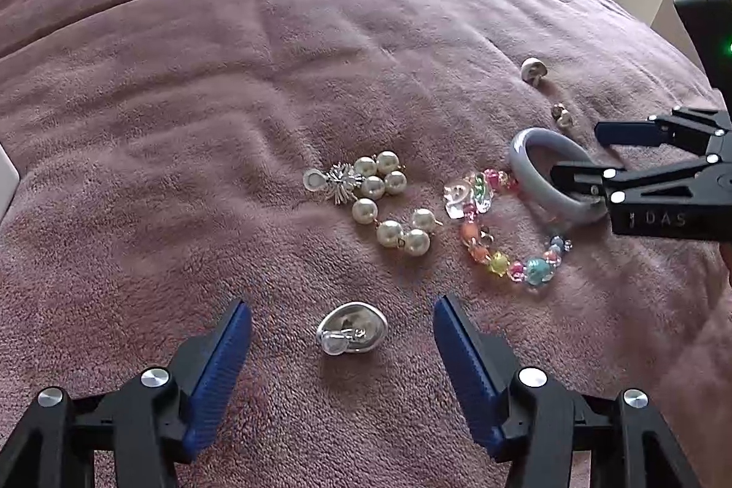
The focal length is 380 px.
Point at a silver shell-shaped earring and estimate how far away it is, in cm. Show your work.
Position in the image: (353, 331)
Opposite edges: (316, 331), (388, 324)
Apparent size = sqrt((388 - 316)^2 + (331 - 324)^2) = 72 px
True size: about 2.7 cm
Depth = focal length * true size / apparent size = 380 * 2.7 / 72 = 14.2 cm
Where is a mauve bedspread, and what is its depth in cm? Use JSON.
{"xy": [225, 81], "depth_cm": 22.6}
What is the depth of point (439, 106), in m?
0.219
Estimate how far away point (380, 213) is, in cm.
17.3
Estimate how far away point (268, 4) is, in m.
0.293
